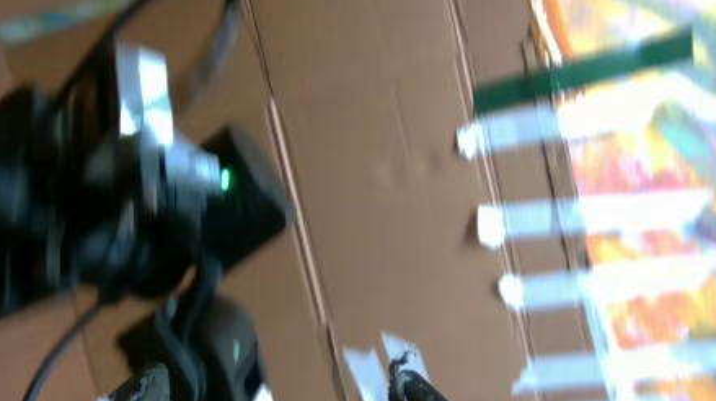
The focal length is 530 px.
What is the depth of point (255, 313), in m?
0.898
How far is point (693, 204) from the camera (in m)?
0.784
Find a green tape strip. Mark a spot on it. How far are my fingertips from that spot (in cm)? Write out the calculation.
Where the fingertips would meet: pixel (281, 390), depth ≈ 9.5 cm
Green tape strip: pixel (667, 49), depth ≈ 77.0 cm
Forward = object depth − fingertip depth = 77.0 − 9.5 = 67.5 cm
Right of the fingertips ≈ 56.0 cm
Down from the fingertips ≈ -25.8 cm
Straight-line distance = √(forward² + right² + down²) = √(67.5² + 56.0² + (-25.8)²) = 91.4 cm
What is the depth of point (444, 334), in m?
0.855
